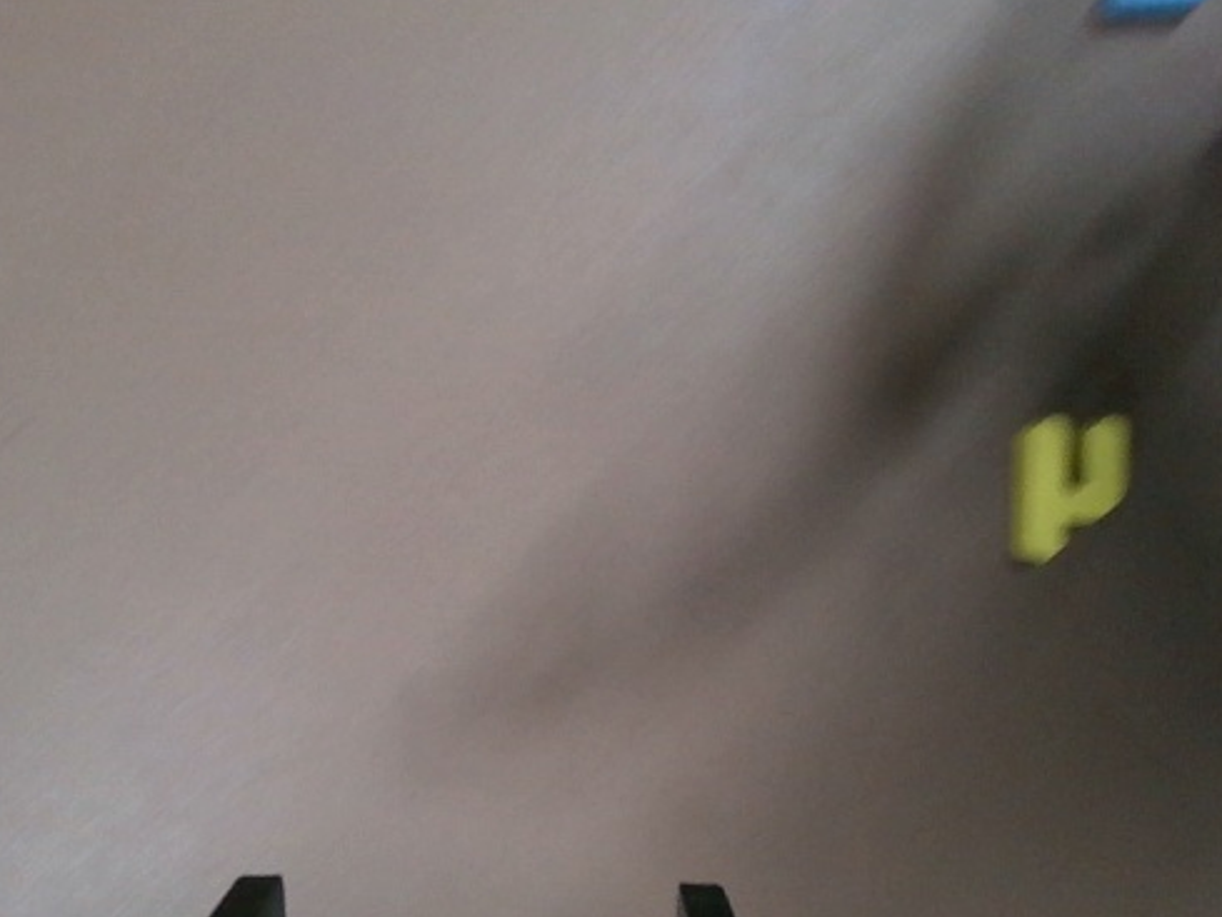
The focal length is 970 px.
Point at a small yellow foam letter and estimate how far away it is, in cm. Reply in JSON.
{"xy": [1058, 495], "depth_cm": 23.7}
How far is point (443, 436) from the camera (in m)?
0.241
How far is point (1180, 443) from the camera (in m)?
0.244
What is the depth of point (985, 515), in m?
0.244
